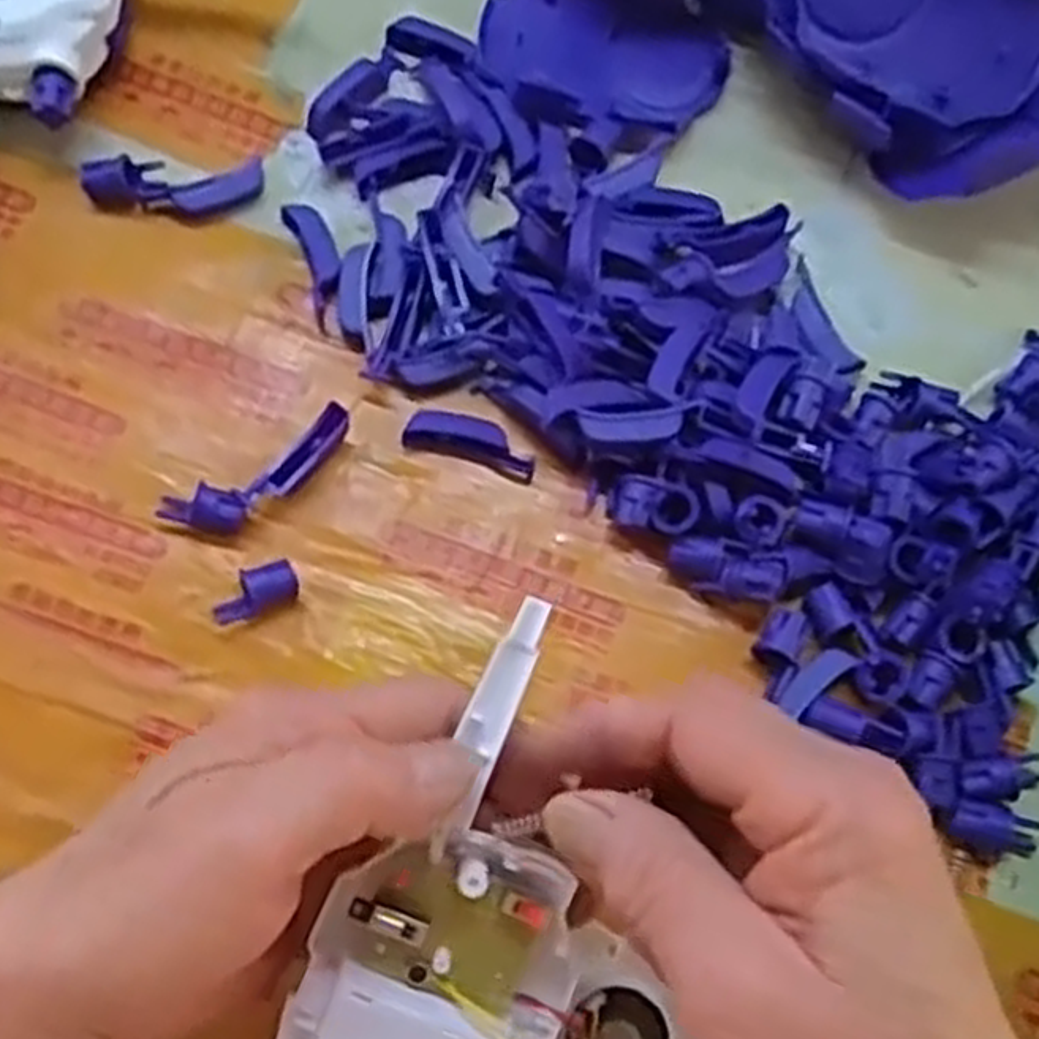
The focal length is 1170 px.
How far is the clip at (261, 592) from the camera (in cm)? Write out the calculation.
Edges: (212, 611), (300, 584)
Real size: about 2.8 cm
Size in the image = sqrt((300 - 212)^2 + (611 - 584)^2) = 92 px
Depth = focal length * real size / size in the image = 1170 * 2.8 / 92 = 35.6 cm
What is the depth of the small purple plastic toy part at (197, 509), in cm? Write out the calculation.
Edges: (160, 498), (248, 520)
Real size: about 2.8 cm
Size in the image = sqrt((248 - 160)^2 + (520 - 498)^2) = 91 px
Depth = focal length * real size / size in the image = 1170 * 2.8 / 91 = 36.0 cm
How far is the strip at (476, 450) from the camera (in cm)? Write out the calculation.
Edges: (406, 423), (534, 463)
Real size: about 4.3 cm
Size in the image = sqrt((534 - 406)^2 + (463 - 423)^2) = 134 px
Depth = focal length * real size / size in the image = 1170 * 4.3 / 134 = 37.5 cm
